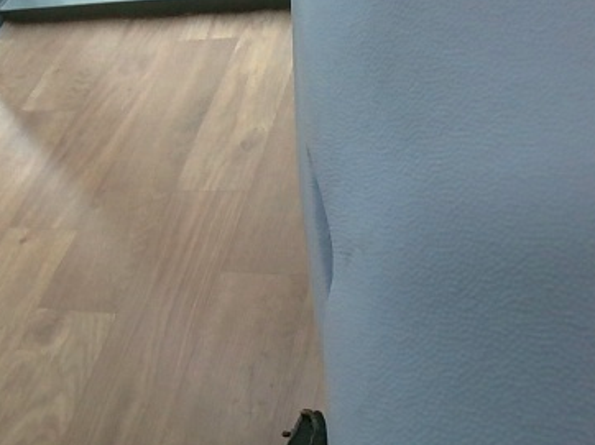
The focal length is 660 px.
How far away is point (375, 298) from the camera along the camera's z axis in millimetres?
72

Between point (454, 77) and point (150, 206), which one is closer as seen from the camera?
point (454, 77)

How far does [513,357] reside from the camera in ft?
0.217

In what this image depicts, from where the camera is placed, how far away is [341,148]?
0.256ft

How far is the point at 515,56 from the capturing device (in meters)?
0.075

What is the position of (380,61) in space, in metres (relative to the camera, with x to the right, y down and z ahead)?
(0.010, -0.018, 0.078)

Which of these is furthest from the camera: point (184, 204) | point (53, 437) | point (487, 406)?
point (184, 204)

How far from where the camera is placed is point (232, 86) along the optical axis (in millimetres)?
1053

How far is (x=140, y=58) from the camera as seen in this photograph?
1163 millimetres

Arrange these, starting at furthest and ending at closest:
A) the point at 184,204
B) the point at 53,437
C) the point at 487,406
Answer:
the point at 184,204 > the point at 53,437 > the point at 487,406

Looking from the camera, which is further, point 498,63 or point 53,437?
point 53,437

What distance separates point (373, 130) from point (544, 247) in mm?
23

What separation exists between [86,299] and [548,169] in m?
0.798

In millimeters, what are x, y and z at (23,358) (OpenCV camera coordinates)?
(-329, 163, 764)

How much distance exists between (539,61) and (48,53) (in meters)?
1.295

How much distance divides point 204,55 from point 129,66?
136 millimetres

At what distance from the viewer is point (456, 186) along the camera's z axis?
7.2 cm

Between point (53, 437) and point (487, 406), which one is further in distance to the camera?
point (53, 437)

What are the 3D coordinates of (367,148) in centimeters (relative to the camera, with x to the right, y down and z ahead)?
(0.8, -0.8, 7.6)

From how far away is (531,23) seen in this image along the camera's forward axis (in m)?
0.076

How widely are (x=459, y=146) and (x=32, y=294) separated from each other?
847 millimetres

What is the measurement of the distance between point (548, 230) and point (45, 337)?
0.797 meters

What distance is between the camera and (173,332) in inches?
29.38
